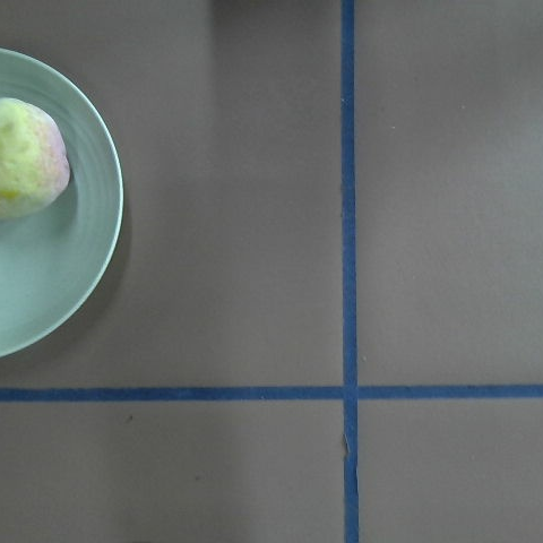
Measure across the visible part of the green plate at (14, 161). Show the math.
True size ≈ 21.3 cm
Edge pixels: (14, 52), (14, 351)
Size in the image = 351 - 52 = 299 px
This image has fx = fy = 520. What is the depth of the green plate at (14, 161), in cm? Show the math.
Depth = focal length · true size / size in the image = 520 · 21.3 / 299 = 37.0 cm
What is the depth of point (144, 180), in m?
0.40
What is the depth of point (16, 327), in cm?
36.7
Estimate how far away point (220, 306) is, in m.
0.39
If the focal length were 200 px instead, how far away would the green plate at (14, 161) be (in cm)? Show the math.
Depth = focal length · true size / size in the image = 200 · 21.3 / 299 = 14.2 cm
